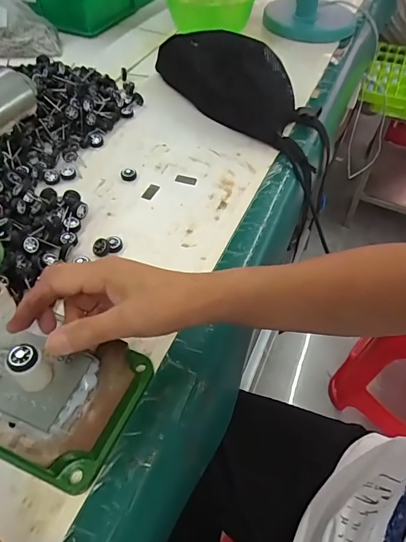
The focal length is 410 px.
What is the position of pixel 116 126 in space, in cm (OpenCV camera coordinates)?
(-12.9, -21.6, 61.3)

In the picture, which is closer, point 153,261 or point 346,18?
point 153,261

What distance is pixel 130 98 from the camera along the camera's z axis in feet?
2.13

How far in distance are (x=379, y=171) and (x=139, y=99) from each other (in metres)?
1.20

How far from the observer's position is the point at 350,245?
5.288ft

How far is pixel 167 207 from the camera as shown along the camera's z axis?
0.51 metres

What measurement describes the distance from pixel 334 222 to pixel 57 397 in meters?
1.44

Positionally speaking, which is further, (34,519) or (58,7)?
(58,7)

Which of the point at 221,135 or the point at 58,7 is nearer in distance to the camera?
the point at 221,135

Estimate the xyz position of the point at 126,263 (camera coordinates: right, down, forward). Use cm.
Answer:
(-5.9, -0.6, 32.3)

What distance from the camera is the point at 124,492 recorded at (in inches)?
12.52

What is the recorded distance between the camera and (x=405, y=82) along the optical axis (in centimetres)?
127.5

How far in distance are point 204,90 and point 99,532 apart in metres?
0.56

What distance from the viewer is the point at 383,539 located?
279 mm

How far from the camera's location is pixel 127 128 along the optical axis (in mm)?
614

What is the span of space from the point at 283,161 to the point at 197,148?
0.12 meters

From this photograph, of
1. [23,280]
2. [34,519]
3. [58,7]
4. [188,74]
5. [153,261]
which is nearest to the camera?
[34,519]

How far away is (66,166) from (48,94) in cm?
11.8

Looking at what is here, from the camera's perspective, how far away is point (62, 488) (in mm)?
315

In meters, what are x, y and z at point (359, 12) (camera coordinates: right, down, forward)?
(0.370, -0.613, 0.938)

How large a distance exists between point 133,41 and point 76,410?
73.2 centimetres

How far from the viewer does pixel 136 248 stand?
18.55 inches

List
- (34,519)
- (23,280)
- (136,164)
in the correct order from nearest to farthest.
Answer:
(34,519) → (23,280) → (136,164)
